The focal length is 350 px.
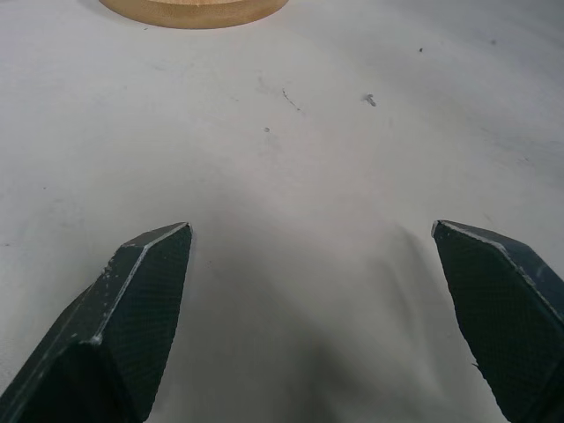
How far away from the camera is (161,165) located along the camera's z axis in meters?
0.127

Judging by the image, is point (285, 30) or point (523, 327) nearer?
point (523, 327)

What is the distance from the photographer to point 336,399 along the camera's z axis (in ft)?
0.292

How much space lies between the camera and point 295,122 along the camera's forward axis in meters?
0.146

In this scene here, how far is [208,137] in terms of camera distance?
0.449ft

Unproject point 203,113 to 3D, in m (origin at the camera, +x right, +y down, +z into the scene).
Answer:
(-0.033, -0.042, 0.145)

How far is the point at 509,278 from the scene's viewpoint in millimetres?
68

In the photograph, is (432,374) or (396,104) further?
(396,104)

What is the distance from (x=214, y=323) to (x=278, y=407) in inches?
1.08

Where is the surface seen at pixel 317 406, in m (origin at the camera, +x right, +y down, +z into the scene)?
(0.009, 0.049, 0.088)

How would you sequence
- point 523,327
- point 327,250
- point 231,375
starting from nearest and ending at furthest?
point 523,327 < point 231,375 < point 327,250

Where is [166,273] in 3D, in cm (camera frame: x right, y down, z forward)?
(-2.7, 1.4, 8.1)

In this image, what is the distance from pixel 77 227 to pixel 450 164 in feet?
0.457

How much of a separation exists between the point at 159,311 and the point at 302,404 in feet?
0.143

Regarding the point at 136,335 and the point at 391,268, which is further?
the point at 391,268

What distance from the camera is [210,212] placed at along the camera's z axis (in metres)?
0.118

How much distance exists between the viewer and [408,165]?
0.451 ft

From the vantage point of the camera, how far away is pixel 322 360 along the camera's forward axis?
0.308 feet

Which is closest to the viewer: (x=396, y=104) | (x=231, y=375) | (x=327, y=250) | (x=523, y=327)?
(x=523, y=327)

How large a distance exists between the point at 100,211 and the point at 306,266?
2.76 inches

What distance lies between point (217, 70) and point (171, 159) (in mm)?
58

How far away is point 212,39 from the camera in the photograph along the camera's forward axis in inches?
7.06

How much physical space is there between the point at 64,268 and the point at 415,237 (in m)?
0.111
